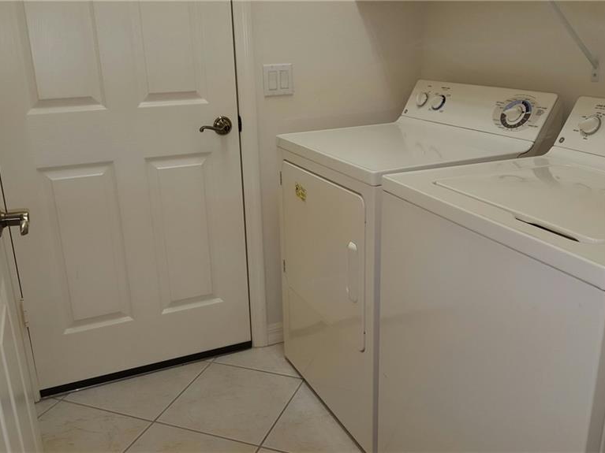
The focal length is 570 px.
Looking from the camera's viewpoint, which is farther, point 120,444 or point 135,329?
point 135,329

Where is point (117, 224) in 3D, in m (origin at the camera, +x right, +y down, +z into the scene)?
(-0.67, -0.01, 2.03)

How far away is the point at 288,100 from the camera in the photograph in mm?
2156

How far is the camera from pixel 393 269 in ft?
4.62

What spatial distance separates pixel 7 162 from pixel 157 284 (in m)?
0.67

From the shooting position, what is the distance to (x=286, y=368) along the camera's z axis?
2.25 m

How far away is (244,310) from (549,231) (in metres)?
1.53

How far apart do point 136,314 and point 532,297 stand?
5.18 feet

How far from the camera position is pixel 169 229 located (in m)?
2.11

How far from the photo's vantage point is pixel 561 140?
1575 millimetres

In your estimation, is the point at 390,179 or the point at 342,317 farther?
the point at 342,317

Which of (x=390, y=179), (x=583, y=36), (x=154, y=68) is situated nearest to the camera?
(x=390, y=179)

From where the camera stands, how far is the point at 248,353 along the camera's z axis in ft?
7.75

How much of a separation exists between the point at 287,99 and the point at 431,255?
1108 mm

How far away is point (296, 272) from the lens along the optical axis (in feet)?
6.64

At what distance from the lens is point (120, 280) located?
6.88 feet

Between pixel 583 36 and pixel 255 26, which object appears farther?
pixel 255 26

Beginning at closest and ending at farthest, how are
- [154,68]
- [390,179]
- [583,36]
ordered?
[390,179] → [583,36] → [154,68]

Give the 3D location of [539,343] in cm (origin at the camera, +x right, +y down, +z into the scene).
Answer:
(42, 20, 99)

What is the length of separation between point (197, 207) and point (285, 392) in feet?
2.51

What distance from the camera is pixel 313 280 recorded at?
189 cm

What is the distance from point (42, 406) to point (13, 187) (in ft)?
2.64

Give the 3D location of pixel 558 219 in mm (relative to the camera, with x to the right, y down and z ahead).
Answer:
(476, -13, 1055)
